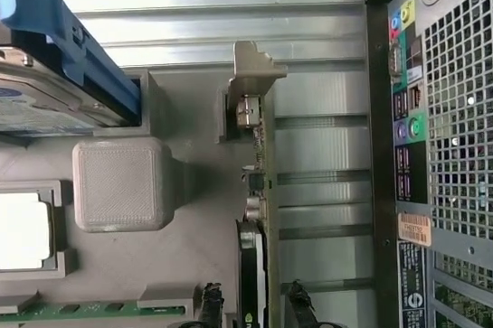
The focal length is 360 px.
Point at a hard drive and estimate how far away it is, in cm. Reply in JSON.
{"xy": [23, 107], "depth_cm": 15.5}
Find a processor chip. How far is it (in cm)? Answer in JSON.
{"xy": [17, 229], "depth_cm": 22.8}
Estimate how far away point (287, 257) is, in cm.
25.7
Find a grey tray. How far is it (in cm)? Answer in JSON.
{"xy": [194, 244], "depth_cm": 24.9}
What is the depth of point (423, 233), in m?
0.208
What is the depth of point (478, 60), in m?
0.157
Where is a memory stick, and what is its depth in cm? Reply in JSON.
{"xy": [77, 309], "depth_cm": 23.2}
